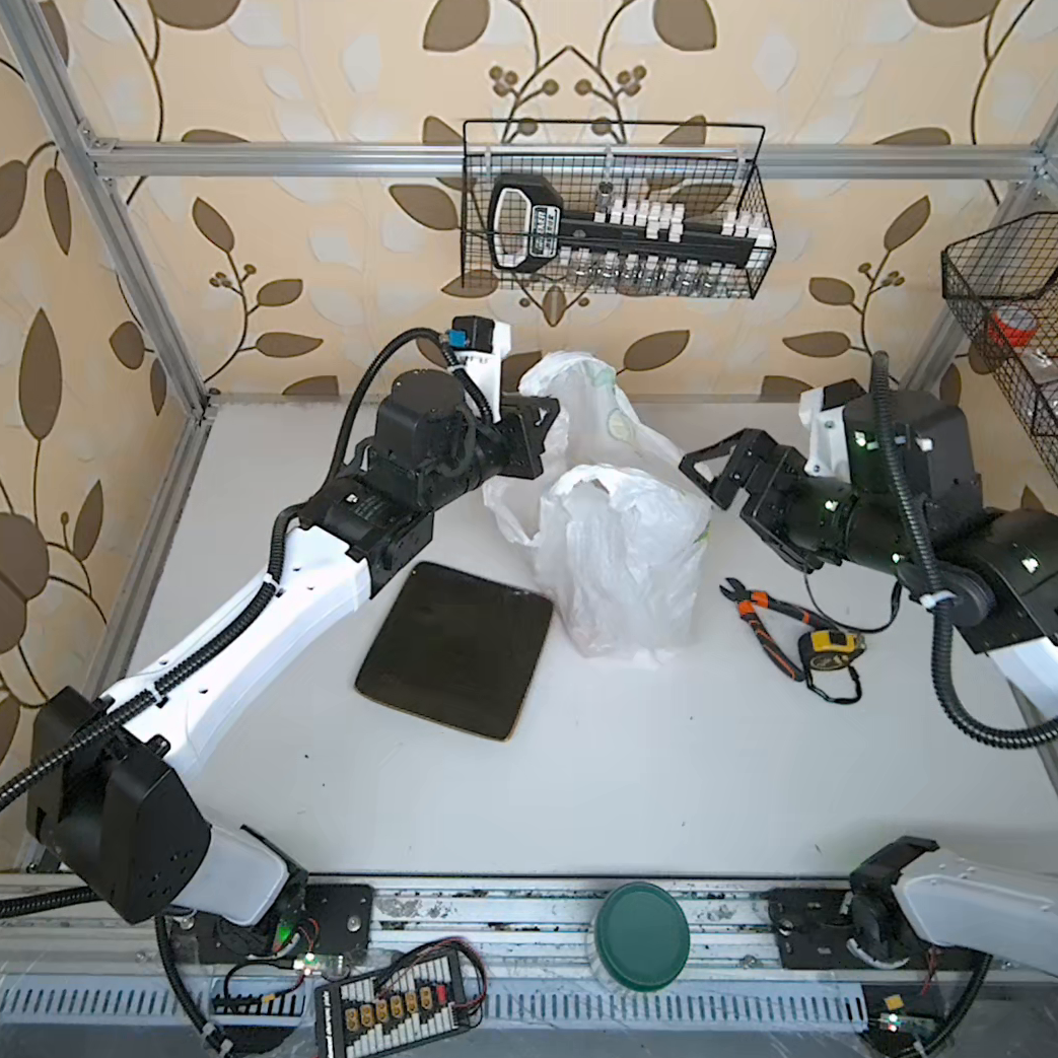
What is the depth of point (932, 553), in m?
0.47
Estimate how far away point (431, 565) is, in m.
1.01
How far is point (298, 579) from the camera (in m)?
0.52
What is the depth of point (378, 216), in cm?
101.6
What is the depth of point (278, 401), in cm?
124.4
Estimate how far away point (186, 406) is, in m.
1.25
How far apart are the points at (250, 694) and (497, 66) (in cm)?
74.5
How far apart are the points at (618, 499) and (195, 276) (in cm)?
76.2
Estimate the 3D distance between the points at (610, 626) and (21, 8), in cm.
92.5
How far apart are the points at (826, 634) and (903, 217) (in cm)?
57.6
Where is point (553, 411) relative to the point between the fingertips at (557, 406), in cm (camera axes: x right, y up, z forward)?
-0.5, -0.6, -1.1
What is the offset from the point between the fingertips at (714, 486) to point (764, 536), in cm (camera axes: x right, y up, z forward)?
2.0, -3.9, -7.2
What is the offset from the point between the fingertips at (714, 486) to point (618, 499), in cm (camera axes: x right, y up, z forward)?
-8.6, -1.2, 0.3
